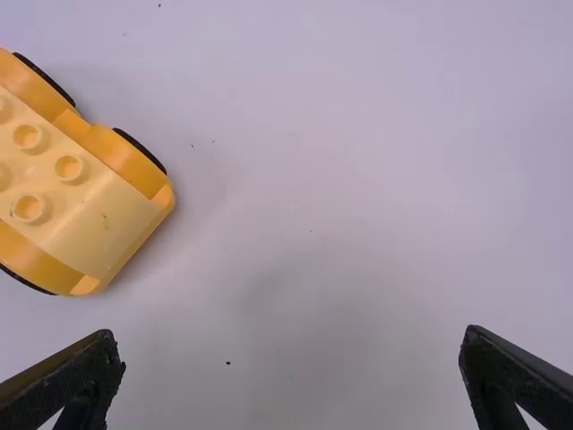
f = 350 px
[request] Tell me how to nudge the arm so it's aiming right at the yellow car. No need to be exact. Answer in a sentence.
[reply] 7 cm left and 3 cm up should do it.
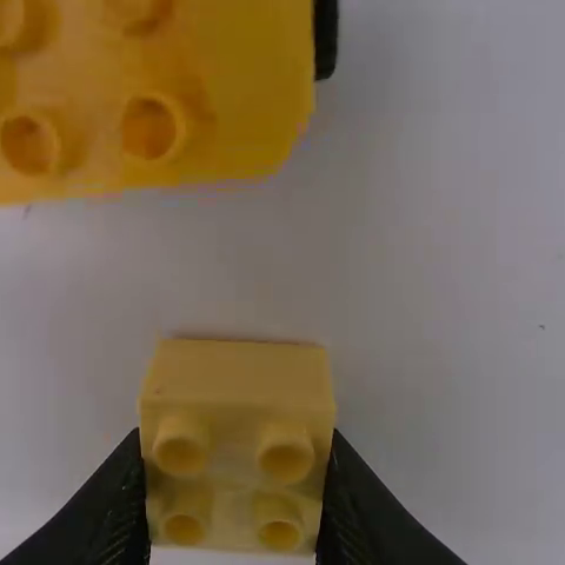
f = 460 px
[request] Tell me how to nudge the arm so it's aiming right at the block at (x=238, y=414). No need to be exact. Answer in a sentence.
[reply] 0 cm right and 2 cm up should do it.
